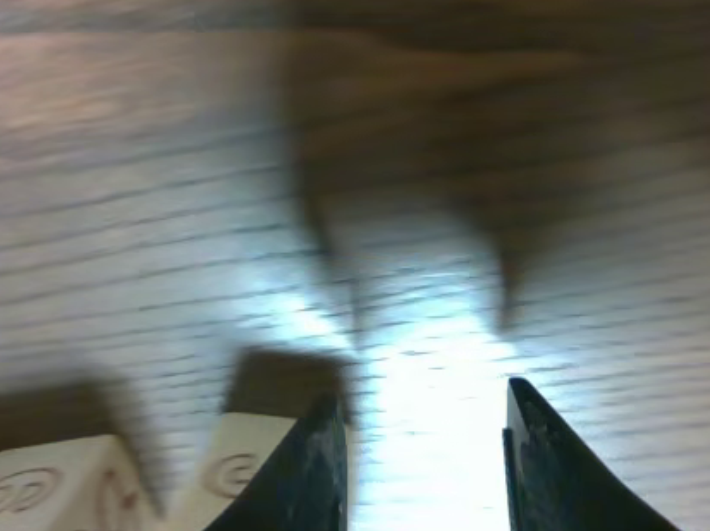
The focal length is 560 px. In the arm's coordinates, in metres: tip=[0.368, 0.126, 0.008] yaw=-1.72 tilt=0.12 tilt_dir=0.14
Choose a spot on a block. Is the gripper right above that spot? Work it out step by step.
Block: pixel (57, 490)
Spot straight below the gripper: (411, 374)
Offset right in the picture ~ -0.068 m
Offset up in the picture ~ -0.019 m
Picture right, in the arm's axes = (cos(yaw), sin(yaw)) = (cos(-1.72), sin(-1.72)) = (-0.149, -0.989)
Picture up, in the arm's axes = (-sin(yaw), cos(yaw)) = (0.989, -0.149)
Move = offset right * picture right + offset up * picture up = -0.068 * (-0.149, -0.989) + (-0.019) * (0.989, -0.149) = (-0.009, 0.070) m
Target = tip + move = (0.368, 0.126) + (-0.009, 0.070) = (0.359, 0.196) m
Length of the move = sqrt((-0.009)**2 + 0.070**2) = 0.071 m
Lined up (within 0.02 m)? 0.071 >= 0.02, so no
